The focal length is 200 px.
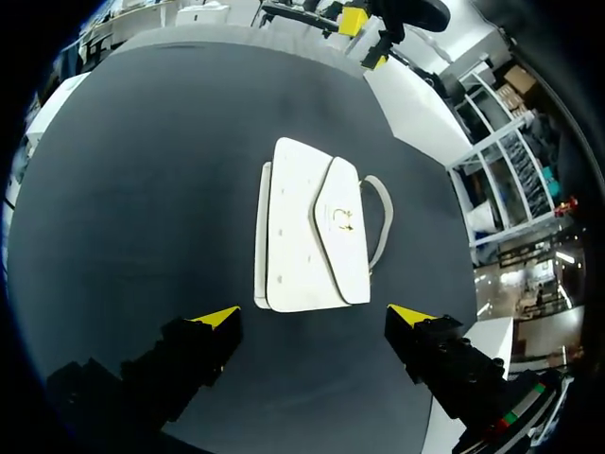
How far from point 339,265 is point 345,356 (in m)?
0.142

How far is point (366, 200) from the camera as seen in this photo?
0.343 metres

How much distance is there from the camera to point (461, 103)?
2054mm

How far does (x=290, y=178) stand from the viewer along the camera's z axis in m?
0.216

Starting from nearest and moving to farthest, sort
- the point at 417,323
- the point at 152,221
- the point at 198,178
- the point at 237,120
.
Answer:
the point at 417,323, the point at 152,221, the point at 198,178, the point at 237,120

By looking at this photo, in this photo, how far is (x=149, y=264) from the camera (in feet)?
0.560

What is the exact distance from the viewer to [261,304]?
214mm

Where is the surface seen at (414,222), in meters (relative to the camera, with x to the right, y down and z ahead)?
(0.219, -0.027, 0.394)

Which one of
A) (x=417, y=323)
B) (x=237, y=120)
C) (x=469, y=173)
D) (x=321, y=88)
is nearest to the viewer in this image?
(x=417, y=323)

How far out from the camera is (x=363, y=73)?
58.2cm

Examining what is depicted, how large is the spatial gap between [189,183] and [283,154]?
128 millimetres

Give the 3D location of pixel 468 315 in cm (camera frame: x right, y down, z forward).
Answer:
(46.5, 24.0, 43.1)

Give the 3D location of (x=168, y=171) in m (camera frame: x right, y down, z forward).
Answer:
(-0.193, -0.085, 0.207)

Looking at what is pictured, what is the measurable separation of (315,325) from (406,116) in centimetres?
53.9

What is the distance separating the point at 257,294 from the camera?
215 mm

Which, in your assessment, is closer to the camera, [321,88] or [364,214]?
[364,214]

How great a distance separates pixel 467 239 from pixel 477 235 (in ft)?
6.814

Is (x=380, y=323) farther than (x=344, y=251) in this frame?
Yes

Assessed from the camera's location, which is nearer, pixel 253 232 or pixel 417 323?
pixel 417 323

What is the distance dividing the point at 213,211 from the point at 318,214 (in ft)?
0.422

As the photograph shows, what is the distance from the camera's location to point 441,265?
40.8 centimetres

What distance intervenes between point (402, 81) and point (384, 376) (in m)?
0.721

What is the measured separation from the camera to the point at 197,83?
10.29 inches
